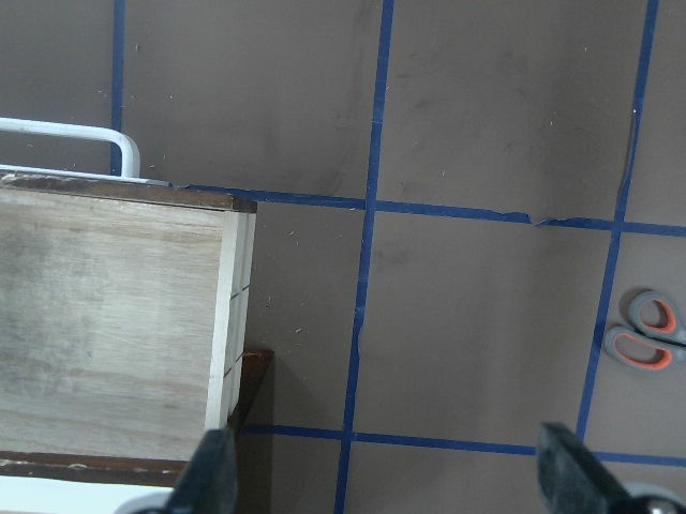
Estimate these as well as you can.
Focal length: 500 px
Does aligning the hand with the handle at (672, 331) involve moving right? Answer: Yes
Depth of the handle at (672, 331) from the viewer in inches? Answer: 19.1 in
